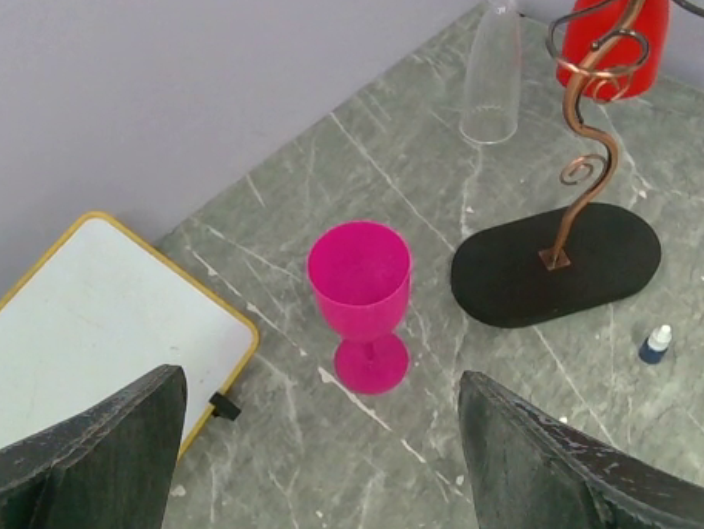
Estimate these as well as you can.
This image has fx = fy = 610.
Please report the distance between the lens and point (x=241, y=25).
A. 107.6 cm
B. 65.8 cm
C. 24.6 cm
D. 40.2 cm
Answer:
B
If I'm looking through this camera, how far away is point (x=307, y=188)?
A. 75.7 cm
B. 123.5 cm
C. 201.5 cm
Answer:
A
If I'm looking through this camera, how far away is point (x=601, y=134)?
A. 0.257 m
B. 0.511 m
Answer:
B
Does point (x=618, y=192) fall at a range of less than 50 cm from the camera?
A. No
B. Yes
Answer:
A
